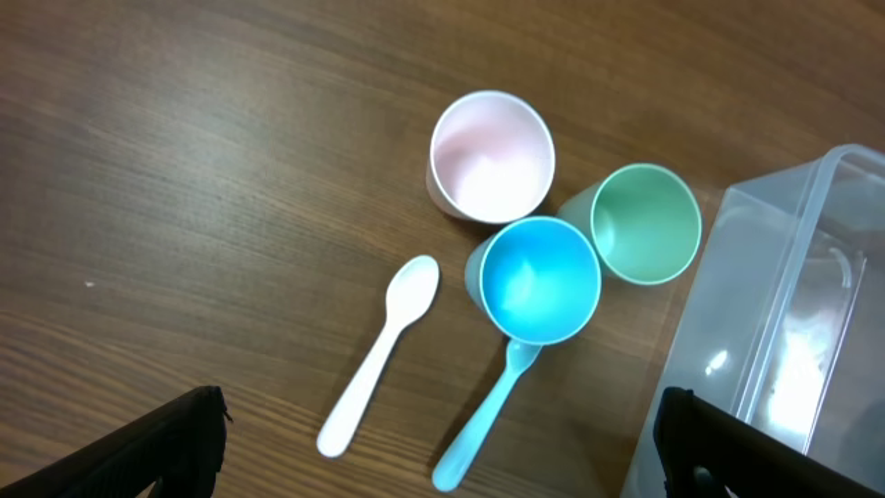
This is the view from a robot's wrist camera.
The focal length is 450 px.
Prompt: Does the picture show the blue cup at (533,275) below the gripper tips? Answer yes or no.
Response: No

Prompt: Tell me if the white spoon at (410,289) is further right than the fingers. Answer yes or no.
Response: No

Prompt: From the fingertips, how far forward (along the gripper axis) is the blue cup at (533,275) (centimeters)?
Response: 22.8 centimeters

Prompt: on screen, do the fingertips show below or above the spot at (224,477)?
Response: Above

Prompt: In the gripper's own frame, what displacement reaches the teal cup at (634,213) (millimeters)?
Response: Right 145 millimeters / down 52 millimeters / forward 247 millimeters

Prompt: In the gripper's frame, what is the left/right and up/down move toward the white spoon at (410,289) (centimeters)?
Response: Left 2.4 centimeters / down 9.9 centimeters

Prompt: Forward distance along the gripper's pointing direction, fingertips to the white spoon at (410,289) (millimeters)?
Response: 213 millimeters

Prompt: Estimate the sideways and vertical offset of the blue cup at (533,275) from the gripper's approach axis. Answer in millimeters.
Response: Right 68 millimeters / down 96 millimeters

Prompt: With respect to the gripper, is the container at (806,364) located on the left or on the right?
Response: Right

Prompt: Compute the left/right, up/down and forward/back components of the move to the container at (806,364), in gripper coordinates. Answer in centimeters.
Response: Right 32.4 centimeters / down 19.3 centimeters / forward 24.1 centimeters

